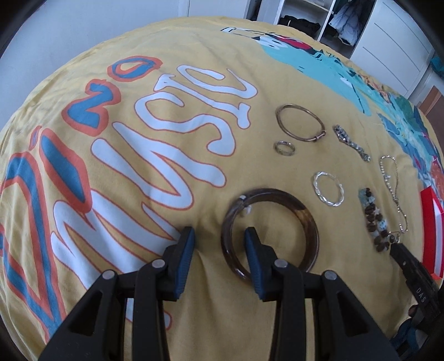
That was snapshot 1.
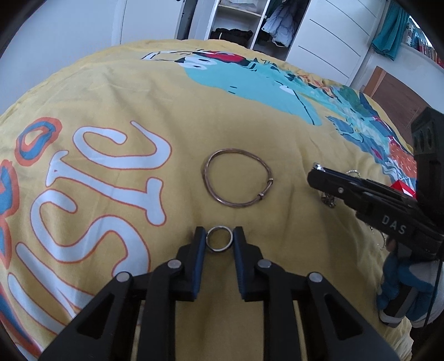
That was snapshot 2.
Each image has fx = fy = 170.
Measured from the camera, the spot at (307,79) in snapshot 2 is 65.1 cm away.
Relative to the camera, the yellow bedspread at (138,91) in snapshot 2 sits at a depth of 19.1 cm.
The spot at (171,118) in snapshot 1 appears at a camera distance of 14.0 cm.
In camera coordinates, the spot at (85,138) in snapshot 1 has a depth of 11.4 cm.
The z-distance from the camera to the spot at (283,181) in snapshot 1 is 13.4 cm.
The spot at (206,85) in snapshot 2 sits 25.4 cm from the camera.
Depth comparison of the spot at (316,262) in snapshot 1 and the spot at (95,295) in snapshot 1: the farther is the spot at (316,262) in snapshot 1.
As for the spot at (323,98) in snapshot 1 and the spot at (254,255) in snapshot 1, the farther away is the spot at (323,98) in snapshot 1.
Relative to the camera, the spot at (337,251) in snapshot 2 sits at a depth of 12.9 cm.
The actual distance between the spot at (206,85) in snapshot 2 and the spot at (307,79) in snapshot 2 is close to 71.3 cm.
